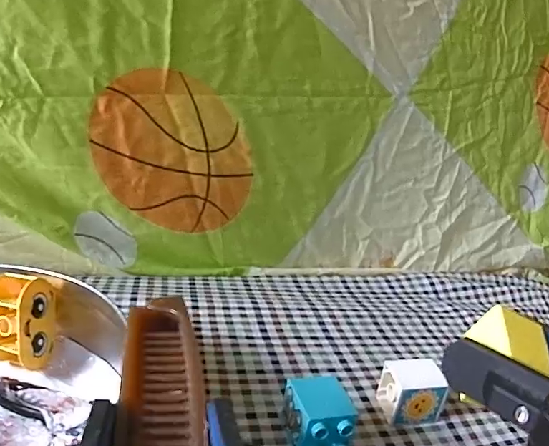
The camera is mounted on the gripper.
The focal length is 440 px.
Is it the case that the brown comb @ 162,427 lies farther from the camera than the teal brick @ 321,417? no
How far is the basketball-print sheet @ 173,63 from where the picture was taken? roughly 14.5 inches
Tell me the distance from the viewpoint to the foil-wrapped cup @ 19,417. roughly 6.4 inches
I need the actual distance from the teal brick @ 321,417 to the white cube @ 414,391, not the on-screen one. roughly 3.0 inches
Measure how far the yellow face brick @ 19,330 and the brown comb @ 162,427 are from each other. roughly 6.8 inches
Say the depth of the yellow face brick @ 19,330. roughly 8.9 inches
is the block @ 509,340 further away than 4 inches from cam yes
